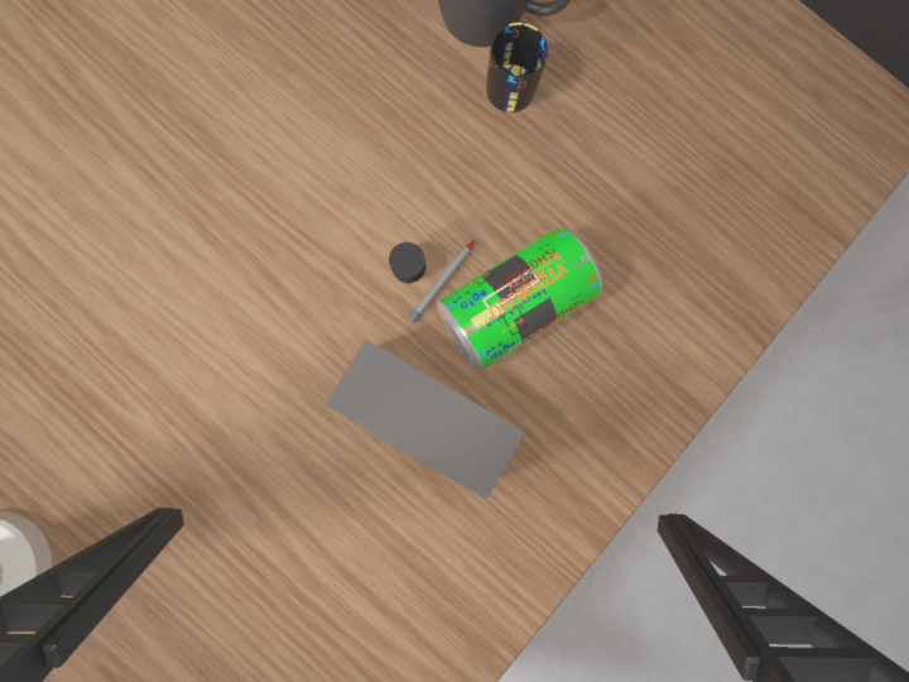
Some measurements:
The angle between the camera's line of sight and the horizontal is 85°.
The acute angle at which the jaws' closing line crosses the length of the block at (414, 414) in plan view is 30°.
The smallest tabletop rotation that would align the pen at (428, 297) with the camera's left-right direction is 52°.
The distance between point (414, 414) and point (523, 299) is 11.9 cm.
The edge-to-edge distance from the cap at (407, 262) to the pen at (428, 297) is 1.2 cm.
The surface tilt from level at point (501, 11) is 87°.
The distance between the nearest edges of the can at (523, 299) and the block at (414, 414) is 2.4 cm.
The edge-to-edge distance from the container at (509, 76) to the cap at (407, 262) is 15.1 cm.
